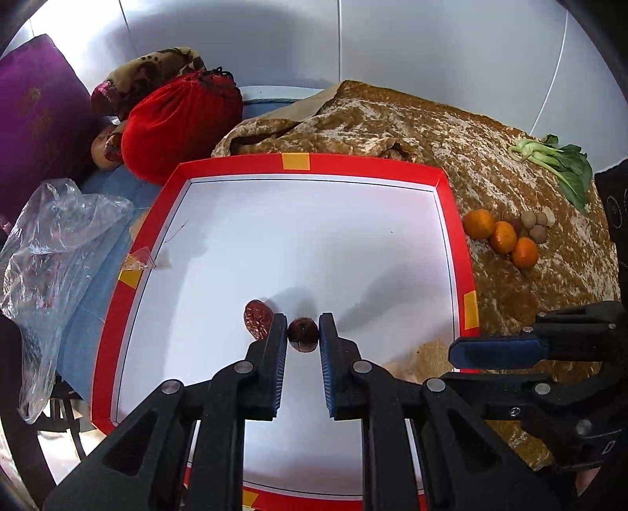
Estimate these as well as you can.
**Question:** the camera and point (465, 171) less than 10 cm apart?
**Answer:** no

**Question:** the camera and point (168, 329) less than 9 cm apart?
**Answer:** no

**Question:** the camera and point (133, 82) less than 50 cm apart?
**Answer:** yes

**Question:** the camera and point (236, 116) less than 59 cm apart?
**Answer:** yes

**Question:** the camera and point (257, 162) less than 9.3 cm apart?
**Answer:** no

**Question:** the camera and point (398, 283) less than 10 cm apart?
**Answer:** no

